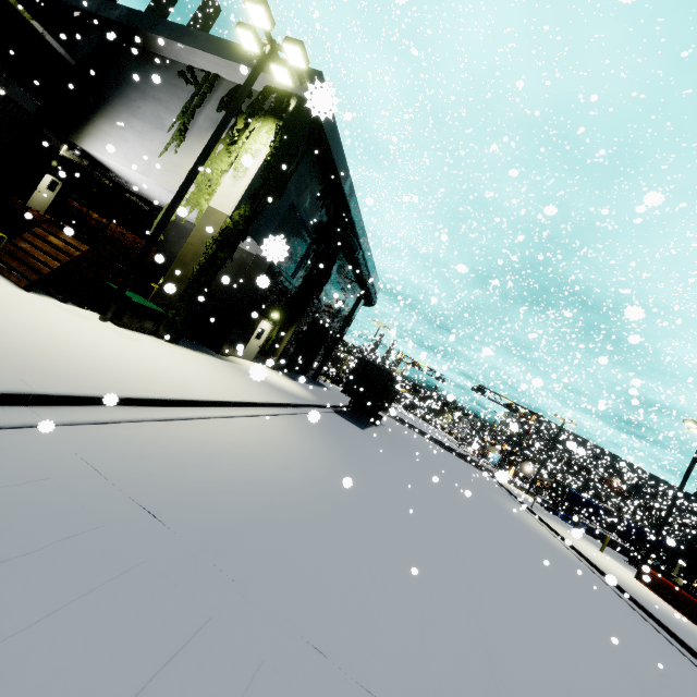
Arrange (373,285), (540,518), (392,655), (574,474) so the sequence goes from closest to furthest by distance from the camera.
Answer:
(392,655)
(540,518)
(373,285)
(574,474)

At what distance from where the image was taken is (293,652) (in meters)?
3.21

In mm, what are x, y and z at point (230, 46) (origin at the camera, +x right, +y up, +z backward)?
(-4320, 11050, -12742)

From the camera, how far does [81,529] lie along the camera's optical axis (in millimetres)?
3238

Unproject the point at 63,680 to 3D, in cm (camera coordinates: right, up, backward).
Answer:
(-174, -202, -213)

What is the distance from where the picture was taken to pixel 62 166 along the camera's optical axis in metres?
20.1

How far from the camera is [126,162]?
14.0 metres

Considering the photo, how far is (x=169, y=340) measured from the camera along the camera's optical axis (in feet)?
40.2

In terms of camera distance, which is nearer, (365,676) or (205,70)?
(365,676)

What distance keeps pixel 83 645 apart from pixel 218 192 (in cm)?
1286

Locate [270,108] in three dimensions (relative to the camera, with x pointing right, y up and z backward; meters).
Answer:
(-2.78, 8.58, -12.45)

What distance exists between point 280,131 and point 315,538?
12753 millimetres

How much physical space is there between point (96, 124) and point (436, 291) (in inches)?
625

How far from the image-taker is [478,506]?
16.4 metres

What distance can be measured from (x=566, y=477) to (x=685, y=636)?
225 feet

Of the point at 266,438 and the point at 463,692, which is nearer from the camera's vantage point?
the point at 463,692

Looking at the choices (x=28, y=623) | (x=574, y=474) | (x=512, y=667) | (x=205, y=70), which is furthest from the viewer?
(x=574, y=474)

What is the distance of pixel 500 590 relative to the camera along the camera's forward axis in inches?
298

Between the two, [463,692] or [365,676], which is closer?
[365,676]

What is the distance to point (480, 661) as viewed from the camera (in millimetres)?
4672

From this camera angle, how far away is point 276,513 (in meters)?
5.48

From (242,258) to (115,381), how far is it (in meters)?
11.7

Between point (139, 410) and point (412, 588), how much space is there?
5.50 m
